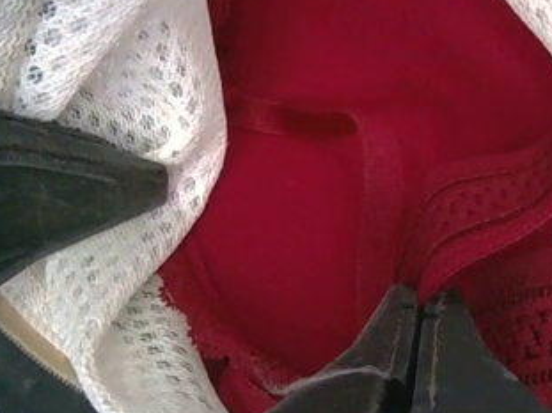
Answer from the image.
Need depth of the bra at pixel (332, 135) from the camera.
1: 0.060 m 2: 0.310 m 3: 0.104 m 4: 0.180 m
4
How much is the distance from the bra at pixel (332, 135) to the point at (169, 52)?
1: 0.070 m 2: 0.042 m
2
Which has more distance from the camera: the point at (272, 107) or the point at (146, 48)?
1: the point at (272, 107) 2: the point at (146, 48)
1
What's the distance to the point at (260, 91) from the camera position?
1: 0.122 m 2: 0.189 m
2
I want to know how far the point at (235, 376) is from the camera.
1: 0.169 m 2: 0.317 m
1
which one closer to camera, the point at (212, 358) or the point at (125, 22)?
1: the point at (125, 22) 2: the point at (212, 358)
1
